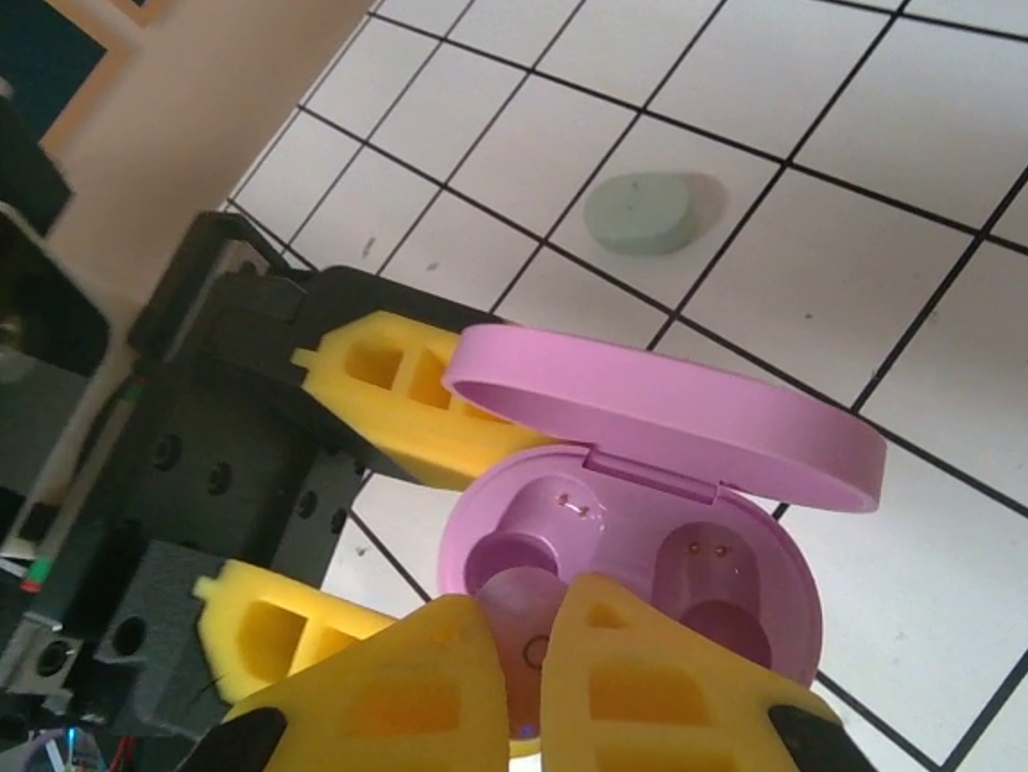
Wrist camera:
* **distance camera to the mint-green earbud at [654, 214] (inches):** 14.5
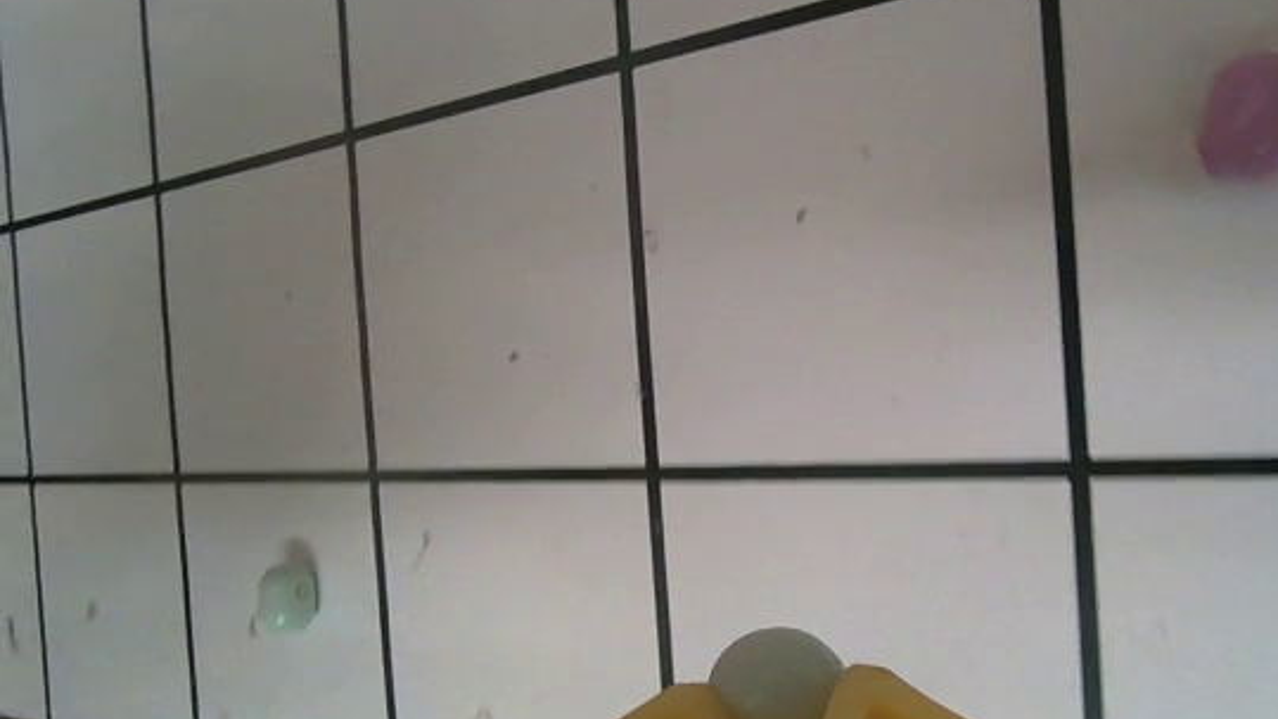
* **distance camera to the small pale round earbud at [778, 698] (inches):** 3.5
